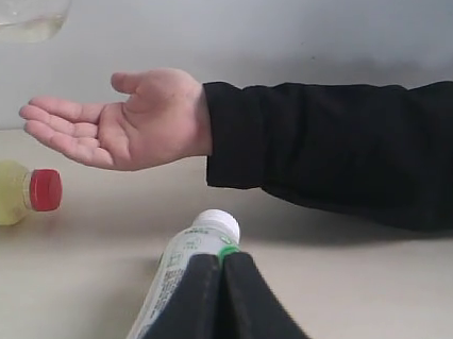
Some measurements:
In this image, the red cap sits on the gripper's left.
The remaining forward travel before the fingers are even with the red cap is 353 mm.
